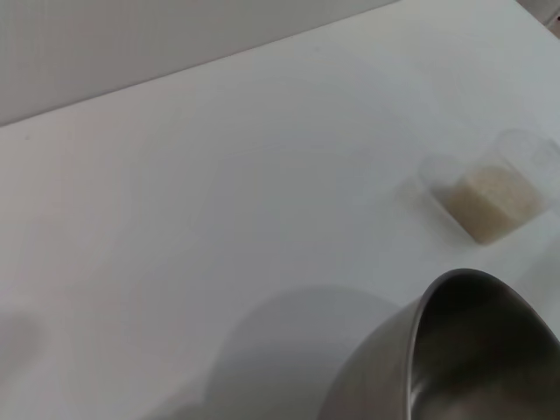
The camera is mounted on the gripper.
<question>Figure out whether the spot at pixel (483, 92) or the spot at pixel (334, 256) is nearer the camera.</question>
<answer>The spot at pixel (334, 256), I think.</answer>
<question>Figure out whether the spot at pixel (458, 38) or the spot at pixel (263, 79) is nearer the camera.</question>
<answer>The spot at pixel (263, 79), I think.</answer>
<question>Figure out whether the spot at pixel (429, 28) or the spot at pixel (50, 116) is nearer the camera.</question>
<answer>The spot at pixel (50, 116), I think.</answer>
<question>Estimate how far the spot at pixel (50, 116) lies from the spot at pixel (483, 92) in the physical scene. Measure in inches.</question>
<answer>17.2 inches or so.</answer>
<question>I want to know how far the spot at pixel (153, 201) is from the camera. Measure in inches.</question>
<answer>The depth is 14.4 inches.</answer>
